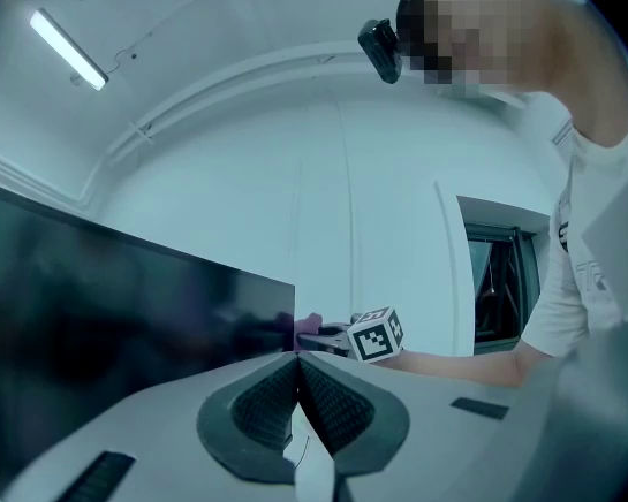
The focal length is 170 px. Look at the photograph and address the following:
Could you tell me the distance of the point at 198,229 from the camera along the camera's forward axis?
1.104 meters

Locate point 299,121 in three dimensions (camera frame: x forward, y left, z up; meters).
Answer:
(1.261, 0.103, 1.062)

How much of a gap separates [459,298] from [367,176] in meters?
0.809

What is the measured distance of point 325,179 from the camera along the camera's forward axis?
1.025 meters

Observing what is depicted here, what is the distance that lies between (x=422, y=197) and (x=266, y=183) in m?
0.943

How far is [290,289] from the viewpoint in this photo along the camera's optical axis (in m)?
0.340

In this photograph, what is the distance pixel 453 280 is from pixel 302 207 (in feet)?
2.861

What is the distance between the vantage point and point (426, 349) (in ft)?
2.154

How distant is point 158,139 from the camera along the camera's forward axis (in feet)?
5.550

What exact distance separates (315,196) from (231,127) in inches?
51.14

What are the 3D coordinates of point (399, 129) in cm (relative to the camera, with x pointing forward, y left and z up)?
(107.9, -61.8, 87.7)

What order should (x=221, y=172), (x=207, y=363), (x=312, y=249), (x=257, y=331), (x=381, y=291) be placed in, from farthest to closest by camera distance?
(x=221, y=172) → (x=312, y=249) → (x=381, y=291) → (x=257, y=331) → (x=207, y=363)

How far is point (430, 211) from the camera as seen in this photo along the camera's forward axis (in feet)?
2.804

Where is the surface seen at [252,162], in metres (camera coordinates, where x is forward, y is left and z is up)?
(1.192, 0.442, 0.667)

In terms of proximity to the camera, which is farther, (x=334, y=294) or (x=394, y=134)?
(x=394, y=134)

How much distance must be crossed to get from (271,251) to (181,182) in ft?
4.075

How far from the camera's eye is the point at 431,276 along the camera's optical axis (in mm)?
756

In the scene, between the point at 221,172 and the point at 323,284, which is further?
the point at 221,172

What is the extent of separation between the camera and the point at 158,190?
1383mm

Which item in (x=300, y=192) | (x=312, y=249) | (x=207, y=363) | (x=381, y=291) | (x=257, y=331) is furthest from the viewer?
(x=300, y=192)

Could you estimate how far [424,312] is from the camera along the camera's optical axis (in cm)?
71.3

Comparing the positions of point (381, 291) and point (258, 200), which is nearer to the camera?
point (381, 291)

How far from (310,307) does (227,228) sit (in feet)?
2.412
